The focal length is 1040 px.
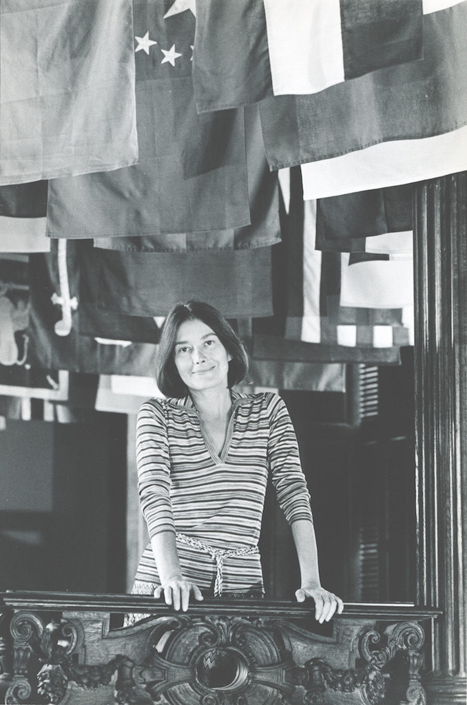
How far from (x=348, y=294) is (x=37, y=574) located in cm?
375

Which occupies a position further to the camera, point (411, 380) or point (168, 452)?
point (411, 380)

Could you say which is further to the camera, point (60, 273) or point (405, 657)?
point (60, 273)

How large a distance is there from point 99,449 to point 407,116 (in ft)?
17.3

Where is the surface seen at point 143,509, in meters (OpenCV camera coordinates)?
(-0.41, 0.72, 4.80)

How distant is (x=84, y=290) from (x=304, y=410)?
226cm

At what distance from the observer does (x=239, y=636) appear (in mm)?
4676

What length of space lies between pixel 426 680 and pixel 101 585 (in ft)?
15.6

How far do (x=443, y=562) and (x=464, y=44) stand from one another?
2.47 metres

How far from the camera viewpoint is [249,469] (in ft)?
16.7

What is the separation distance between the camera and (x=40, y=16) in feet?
17.4

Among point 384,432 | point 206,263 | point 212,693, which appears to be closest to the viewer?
point 212,693

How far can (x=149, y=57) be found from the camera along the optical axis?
5363mm

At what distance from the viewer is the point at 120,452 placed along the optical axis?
9.38m

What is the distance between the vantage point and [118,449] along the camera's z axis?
9.38m

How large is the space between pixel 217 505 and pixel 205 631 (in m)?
0.62

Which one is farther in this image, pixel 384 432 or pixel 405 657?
pixel 384 432

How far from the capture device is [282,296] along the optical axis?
7836 millimetres

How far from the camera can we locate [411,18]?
4.90 metres

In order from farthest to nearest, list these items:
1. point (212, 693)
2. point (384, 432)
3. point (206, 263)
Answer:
1. point (384, 432)
2. point (206, 263)
3. point (212, 693)

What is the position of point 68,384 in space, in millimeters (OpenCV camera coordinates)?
(-1373, 267, 8695)

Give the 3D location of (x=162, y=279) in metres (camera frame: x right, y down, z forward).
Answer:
(-0.50, -0.52, 7.46)

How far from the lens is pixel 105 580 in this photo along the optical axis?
30.0 ft
